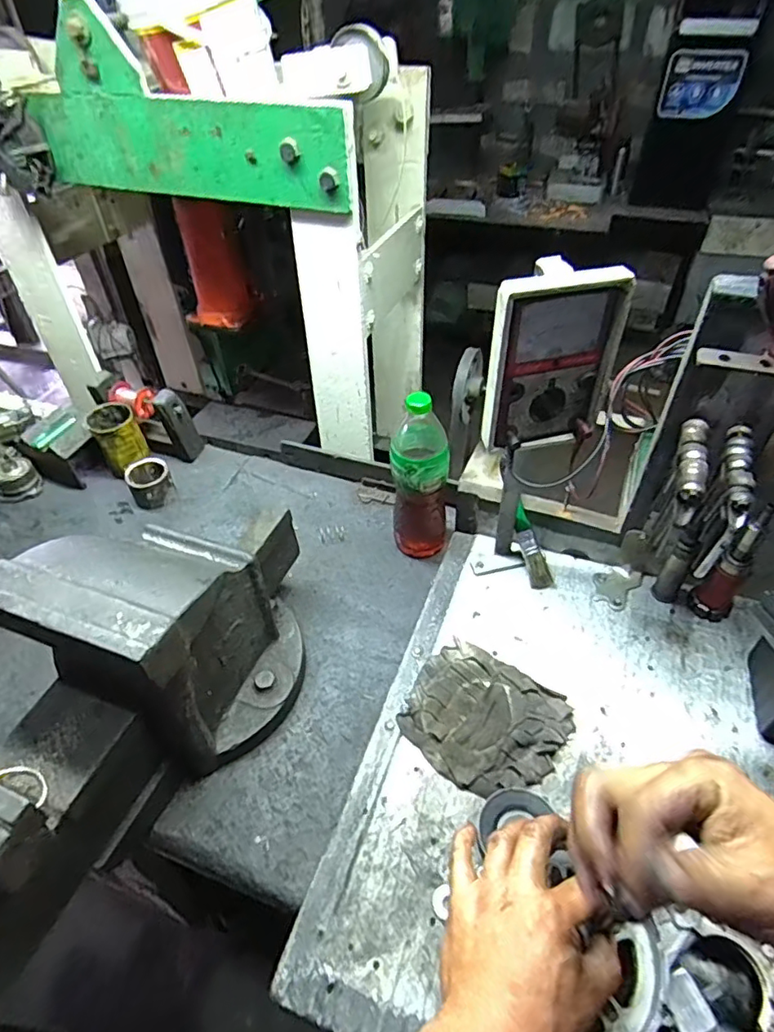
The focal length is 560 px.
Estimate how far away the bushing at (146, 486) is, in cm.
94.8
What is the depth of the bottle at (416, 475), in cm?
78.3
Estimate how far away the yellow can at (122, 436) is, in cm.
97.6
